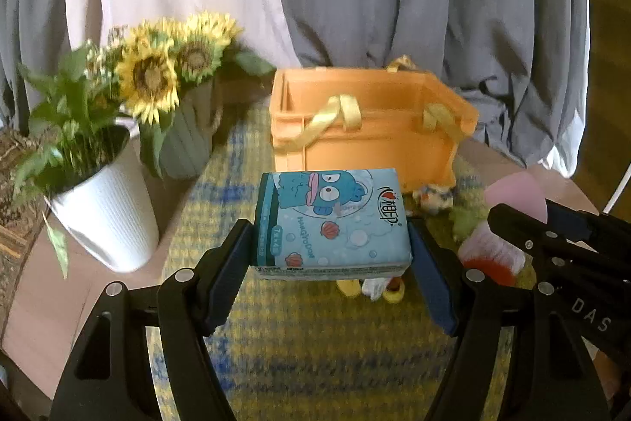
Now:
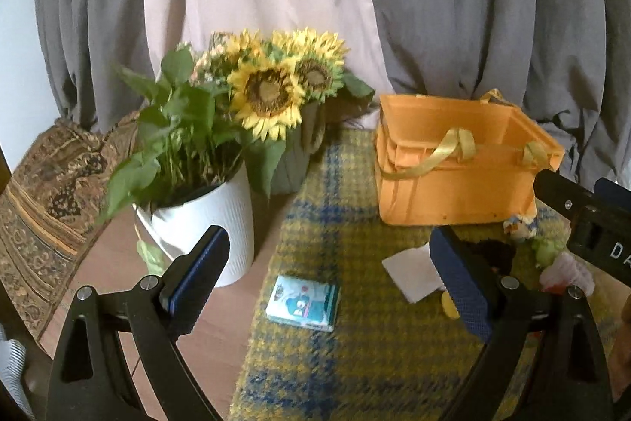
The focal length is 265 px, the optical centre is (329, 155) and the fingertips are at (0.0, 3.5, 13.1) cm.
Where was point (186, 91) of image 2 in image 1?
[62, 86]
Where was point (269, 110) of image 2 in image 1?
[154, 95]
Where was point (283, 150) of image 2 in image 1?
[165, 132]
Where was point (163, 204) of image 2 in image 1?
[61, 190]
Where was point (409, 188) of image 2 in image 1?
[299, 162]
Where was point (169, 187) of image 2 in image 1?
[64, 175]
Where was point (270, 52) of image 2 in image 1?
[153, 40]
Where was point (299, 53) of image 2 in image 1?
[183, 38]
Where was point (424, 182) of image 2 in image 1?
[314, 154]
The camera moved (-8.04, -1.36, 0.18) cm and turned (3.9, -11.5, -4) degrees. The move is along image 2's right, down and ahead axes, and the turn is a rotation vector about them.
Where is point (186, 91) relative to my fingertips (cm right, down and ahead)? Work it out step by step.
In image 1: (62, 86)
Lens distortion: too large to triangulate
Depth ≈ 17.6 cm
Right of the camera ≈ -10.8 cm
Down from the camera ≈ -4.8 cm
Offset = (right, down, depth) − fingertips = (-10.8, -4.8, 17.6) − (0.0, 3.5, 13.1) = (-10.8, -8.3, 4.5) cm
Between the fingers? no
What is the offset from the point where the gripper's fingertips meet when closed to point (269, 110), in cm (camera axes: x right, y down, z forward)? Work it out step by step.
In image 1: (154, 95)
Lens distortion: too large to triangulate
Depth ≈ 30.3 cm
Right of the camera = (x − centre x) × depth / focal length = (269 − 329) × 30.3 / 265 = -6.9 cm
Down from the camera = (y − centre y) × depth / focal length = (110 − 155) × 30.3 / 265 = -5.1 cm
Offset = (right, down, depth) − fingertips = (-6.9, -5.1, 30.3) − (0.0, 3.5, 13.1) = (-6.9, -8.6, 17.2) cm
Between the fingers? no
